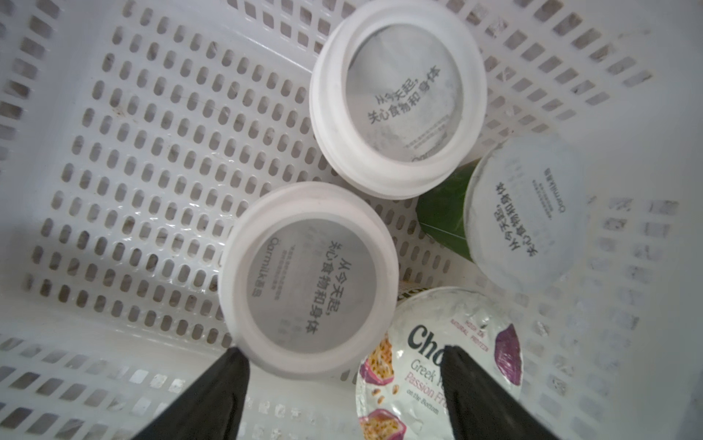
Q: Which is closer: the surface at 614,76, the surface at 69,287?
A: surface at 614,76
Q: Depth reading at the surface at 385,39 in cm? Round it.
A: 9
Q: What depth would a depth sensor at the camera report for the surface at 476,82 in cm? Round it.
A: 10
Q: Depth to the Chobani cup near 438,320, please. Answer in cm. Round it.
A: 13
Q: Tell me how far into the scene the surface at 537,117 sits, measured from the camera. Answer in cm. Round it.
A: 14
